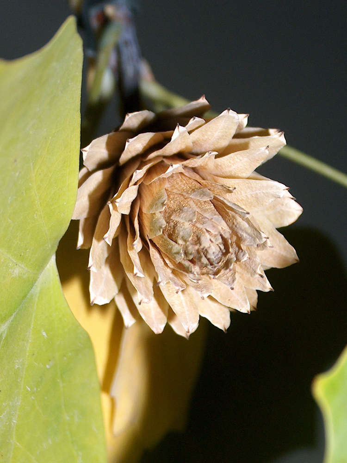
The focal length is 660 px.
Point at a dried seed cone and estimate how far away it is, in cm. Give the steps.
Position in the image: (182, 215)
Opposite edges: (158, 332), (204, 97)
Span in the image = √((204 - 158)² + (332 - 97)²) = 239 px
True span ≈ 4.4 cm
Distance = focal length × true span / span in the image = 660 × 4.4 / 239 = 12.2 cm
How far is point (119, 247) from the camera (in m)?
0.12
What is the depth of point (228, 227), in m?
0.12
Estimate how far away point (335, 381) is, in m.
0.10
